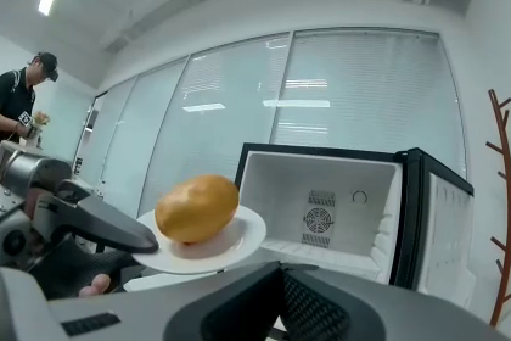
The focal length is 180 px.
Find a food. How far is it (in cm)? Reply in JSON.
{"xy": [198, 206], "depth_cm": 14.9}
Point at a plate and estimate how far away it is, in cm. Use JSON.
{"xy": [242, 236], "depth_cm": 17.5}
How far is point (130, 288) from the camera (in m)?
0.392
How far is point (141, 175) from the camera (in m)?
1.410
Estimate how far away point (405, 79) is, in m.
0.864
